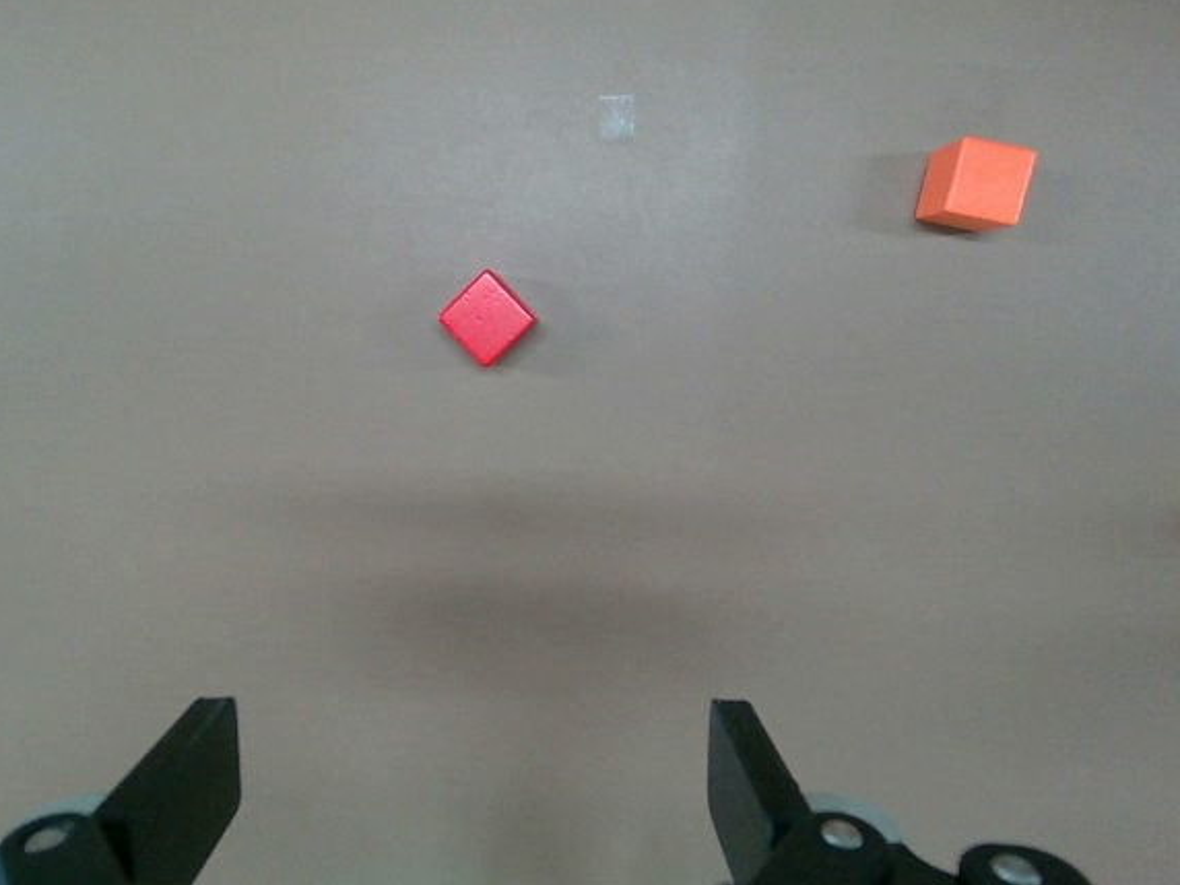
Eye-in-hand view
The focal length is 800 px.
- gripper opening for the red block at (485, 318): 5.1 cm
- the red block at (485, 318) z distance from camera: 54.3 cm
